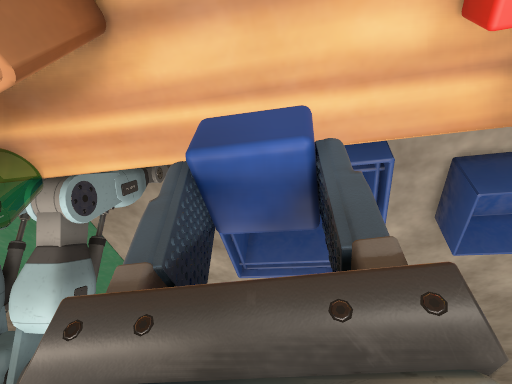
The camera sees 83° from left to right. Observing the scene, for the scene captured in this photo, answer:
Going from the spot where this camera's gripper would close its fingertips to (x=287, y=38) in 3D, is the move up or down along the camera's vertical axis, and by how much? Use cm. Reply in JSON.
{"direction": "up", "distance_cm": 10.7}

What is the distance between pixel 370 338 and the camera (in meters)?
0.054

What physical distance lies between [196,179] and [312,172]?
0.151 ft

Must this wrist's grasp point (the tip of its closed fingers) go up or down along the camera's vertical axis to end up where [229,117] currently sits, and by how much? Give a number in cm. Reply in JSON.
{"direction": "up", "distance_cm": 2.8}

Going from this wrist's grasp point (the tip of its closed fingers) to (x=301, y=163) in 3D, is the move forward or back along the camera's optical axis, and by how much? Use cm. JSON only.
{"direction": "back", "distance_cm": 2.5}

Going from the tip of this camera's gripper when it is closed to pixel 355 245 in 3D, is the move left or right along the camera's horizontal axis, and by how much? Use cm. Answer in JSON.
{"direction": "right", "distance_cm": 2.4}

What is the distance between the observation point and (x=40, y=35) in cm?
15.5

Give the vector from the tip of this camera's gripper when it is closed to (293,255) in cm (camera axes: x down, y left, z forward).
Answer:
(25.8, -14.8, 102.7)

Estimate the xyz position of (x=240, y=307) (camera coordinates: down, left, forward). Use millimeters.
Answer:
(25, 3, 63)

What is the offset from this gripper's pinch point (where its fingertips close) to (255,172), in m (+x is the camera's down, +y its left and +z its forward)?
(-0.004, 0.002, -0.020)

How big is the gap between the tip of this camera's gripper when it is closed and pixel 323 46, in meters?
0.136

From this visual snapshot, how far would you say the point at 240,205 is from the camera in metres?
0.124

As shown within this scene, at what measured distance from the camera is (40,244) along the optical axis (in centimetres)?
71.7

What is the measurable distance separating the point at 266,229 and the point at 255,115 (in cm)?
5.1

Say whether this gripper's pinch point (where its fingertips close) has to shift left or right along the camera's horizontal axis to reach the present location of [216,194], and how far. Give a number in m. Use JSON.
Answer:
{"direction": "left", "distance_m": 0.018}

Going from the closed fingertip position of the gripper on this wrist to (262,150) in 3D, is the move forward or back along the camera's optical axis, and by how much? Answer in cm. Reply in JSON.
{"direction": "back", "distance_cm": 2.7}

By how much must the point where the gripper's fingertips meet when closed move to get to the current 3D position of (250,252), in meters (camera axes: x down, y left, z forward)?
(0.257, 0.025, 1.081)

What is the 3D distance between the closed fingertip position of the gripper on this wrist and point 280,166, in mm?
25

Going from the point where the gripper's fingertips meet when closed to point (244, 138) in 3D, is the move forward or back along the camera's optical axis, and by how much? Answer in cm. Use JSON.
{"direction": "back", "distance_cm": 2.3}

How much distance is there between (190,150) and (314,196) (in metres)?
0.052
